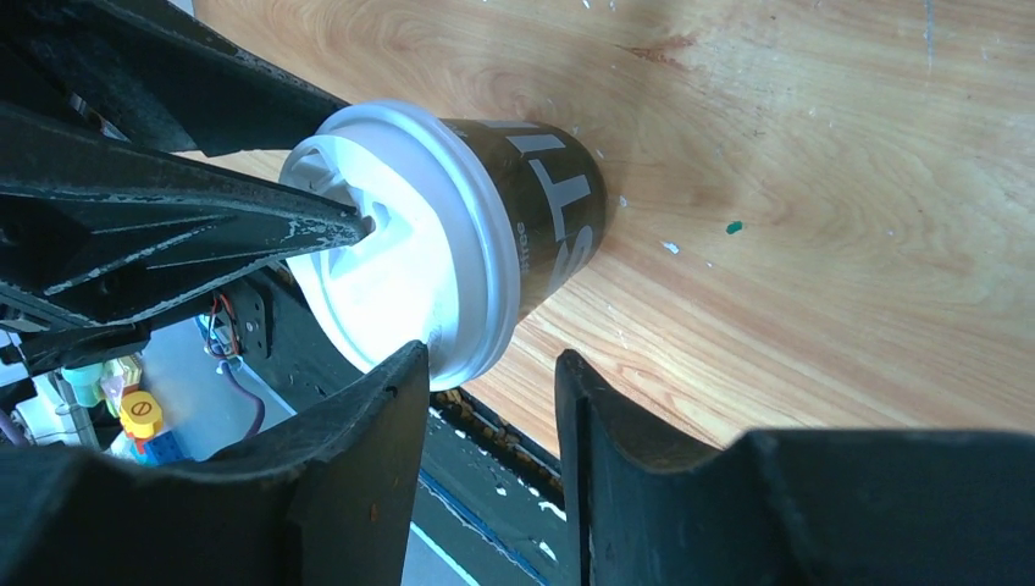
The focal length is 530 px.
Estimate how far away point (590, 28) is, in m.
0.195
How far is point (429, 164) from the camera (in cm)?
13.4
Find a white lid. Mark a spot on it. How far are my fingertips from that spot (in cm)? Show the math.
Where the fingertips would meet: at (491, 353), depth ≈ 14.9 cm
White lid: at (421, 286), depth ≈ 14.4 cm
Ahead = object depth - fingertip depth = 14.4 - 14.9 = -0.5 cm
Right of the fingertips ≈ -1.9 cm
Down from the fingertips ≈ -1.9 cm
Total distance = sqrt(ahead^2 + right^2 + down^2) = sqrt((-0.5)^2 + (-1.9)^2 + (-1.9)^2) = 2.7 cm
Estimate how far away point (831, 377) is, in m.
0.183
